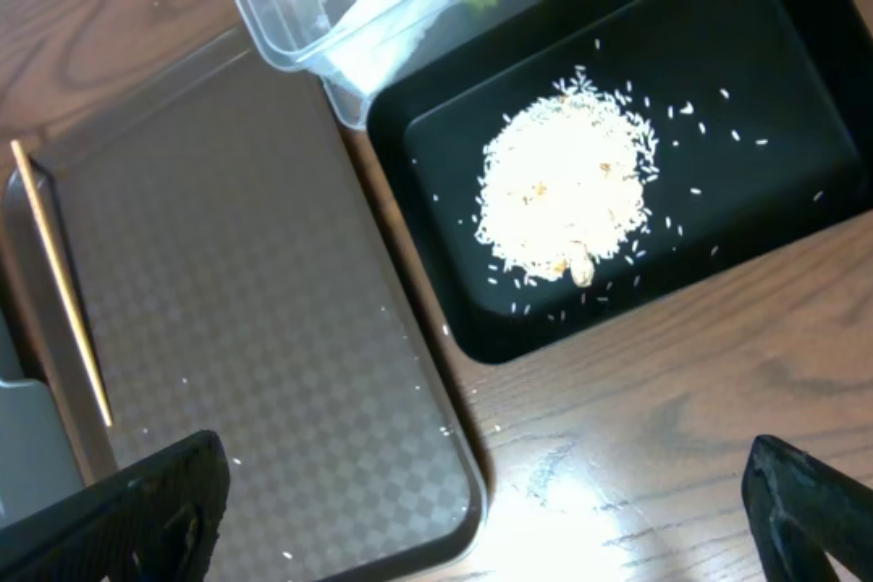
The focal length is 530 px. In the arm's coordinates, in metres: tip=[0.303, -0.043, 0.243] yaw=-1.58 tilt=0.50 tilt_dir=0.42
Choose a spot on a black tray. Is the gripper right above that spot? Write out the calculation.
Black tray: at (783, 50)
Where the gripper would land: (565, 351)
Offset right in the image ≈ 0.128 m
Offset up in the image ≈ 0.184 m
Image right, in the arm's axes = (cos(yaw), sin(yaw)) = (cos(-1.58), sin(-1.58)) = (-0.009, -1.000)
Image up, in the arm's axes = (-sin(yaw), cos(yaw)) = (1.000, -0.009)
Move = offset right * image right + offset up * image up = 0.128 * (-0.009, -1.000) + 0.184 * (1.000, -0.009) = (0.183, -0.130) m
Target = tip + move = (0.303, -0.043) + (0.183, -0.130) = (0.486, -0.173) m
Length of the move = sqrt(0.183^2 + (-0.130)^2) = 0.224 m
Lined up (within 0.02 m)? 0.224 >= 0.02, so no
